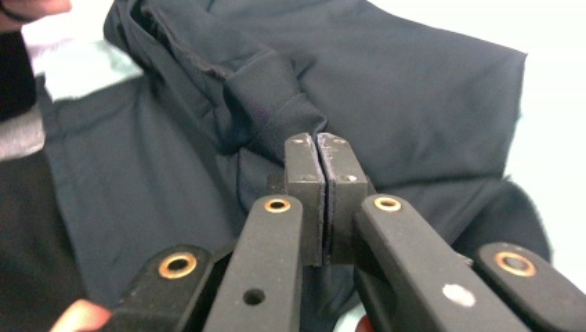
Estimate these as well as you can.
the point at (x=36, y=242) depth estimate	9.7 inches
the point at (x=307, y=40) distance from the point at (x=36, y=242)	10.7 inches
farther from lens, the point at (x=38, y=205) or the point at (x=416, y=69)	The point at (x=38, y=205)
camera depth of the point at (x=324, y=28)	8.7 inches
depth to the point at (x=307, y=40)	8.3 inches
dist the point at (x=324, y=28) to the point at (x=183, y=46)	4.0 inches
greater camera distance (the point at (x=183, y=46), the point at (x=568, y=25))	The point at (x=568, y=25)
